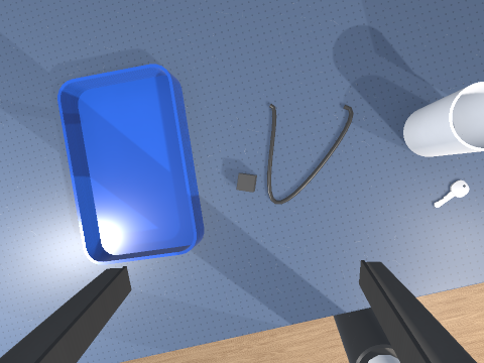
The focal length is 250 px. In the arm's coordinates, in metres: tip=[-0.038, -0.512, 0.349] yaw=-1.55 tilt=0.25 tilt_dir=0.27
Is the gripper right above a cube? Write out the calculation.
Cube: at (246, 183)
Going straight down, the gripper lands at: (274, 196)
Gap right in the image ≈ -0.041 m
Gap up in the image ≈ 0.023 m
Image right, in the arm's axes = (cos(yaw), sin(yaw)) = (cos(-1.55), sin(-1.55)) = (0.021, -1.000)
Image up, in the arm's axes = (-sin(yaw), cos(yaw)) = (1.000, 0.021)
Move = gap right × image right + gap up × image up = -0.041 × (0.021, -1.000) + 0.023 × (1.000, 0.021) = (0.022, 0.041) m
Goal = tip + move = (-0.038, -0.512) + (0.022, 0.041) = (-0.016, -0.471) m
Distance to move = √(0.022² + 0.041²) = 0.047 m
Lined up (within 0.02 m)? 0.047 ≥ 0.02, so no
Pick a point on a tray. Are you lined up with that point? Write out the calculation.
Tray: at (131, 164)
Going straight down, the gripper lands at: (274, 196)
Gap right in the image ≈ -0.231 m
Gap up in the image ≈ 0.056 m
Image right, in the arm's axes = (cos(yaw), sin(yaw)) = (cos(-1.55), sin(-1.55)) = (0.021, -1.000)
Image up, in the arm's axes = (-sin(yaw), cos(yaw)) = (1.000, 0.021)
Move = gap right × image right + gap up × image up = -0.231 × (0.021, -1.000) + 0.056 × (1.000, 0.021) = (0.051, 0.232) m
Goal = tip + move = (-0.038, -0.512) + (0.051, 0.232) = (0.013, -0.280) m
Distance to move = √(0.051² + 0.232²) = 0.238 m
Lined up (within 0.02 m)? 0.238 ≥ 0.02, so no
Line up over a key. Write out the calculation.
Key: at (455, 192)
Going straight down, the gripper lands at: (274, 196)
Gap right in the image ≈ 0.269 m
Gap up in the image ≈ 0.000 m
Image right, in the arm's axes = (cos(yaw), sin(yaw)) = (cos(-1.55), sin(-1.55)) = (0.021, -1.000)
Image up, in the arm's axes = (-sin(yaw), cos(yaw)) = (1.000, 0.021)
Move = gap right × image right + gap up × image up = 0.269 × (0.021, -1.000) + 0.000 × (1.000, 0.021) = (0.006, -0.269) m
Goal = tip + move = (-0.038, -0.512) + (0.006, -0.269) = (-0.032, -0.781) m
Distance to move = √(0.006² + (-0.269)²) = 0.269 m
Lined up already (within 0.02 m)? 0.269 ≥ 0.02, so no
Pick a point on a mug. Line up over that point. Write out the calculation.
Mug: at (472, 121)
Going straight down, the gripper lands at: (274, 196)
Gap right in the image ≈ 0.267 m
Gap up in the image ≈ 0.098 m
Image right, in the arm's axes = (cos(yaw), sin(yaw)) = (cos(-1.55), sin(-1.55)) = (0.021, -1.000)
Image up, in the arm's axes = (-sin(yaw), cos(yaw)) = (1.000, 0.021)
Move = gap right × image right + gap up × image up = 0.267 × (0.021, -1.000) + 0.098 × (1.000, 0.021) = (0.104, -0.265) m
Goal = tip + move = (-0.038, -0.512) + (0.104, -0.265) = (0.066, -0.777) m
Distance to move = √(0.104² + (-0.265)²) = 0.285 m
Lined up already (within 0.02 m)? 0.285 ≥ 0.02, so no
